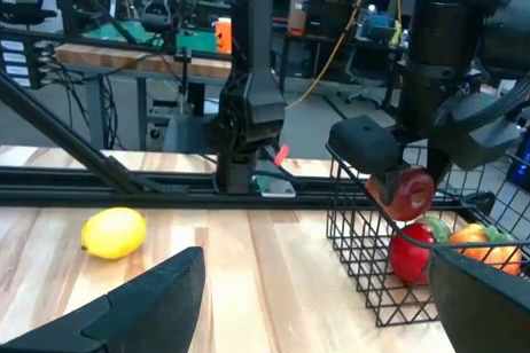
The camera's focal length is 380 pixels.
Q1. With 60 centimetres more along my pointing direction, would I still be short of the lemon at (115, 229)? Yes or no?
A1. No.

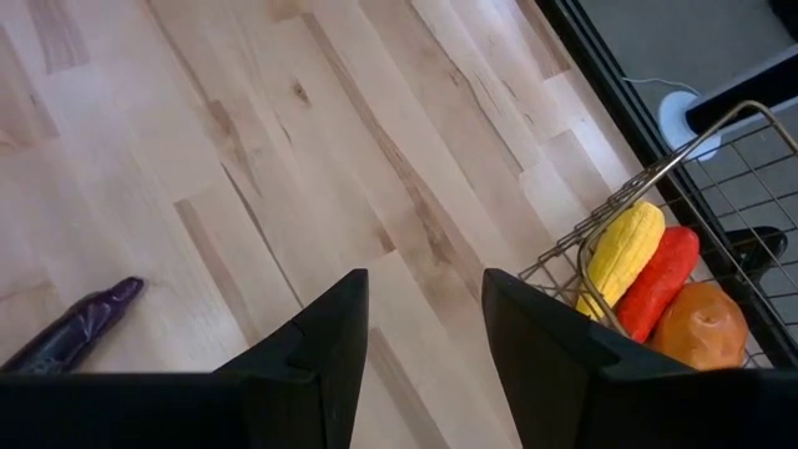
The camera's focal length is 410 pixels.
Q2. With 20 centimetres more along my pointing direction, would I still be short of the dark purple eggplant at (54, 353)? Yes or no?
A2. No.

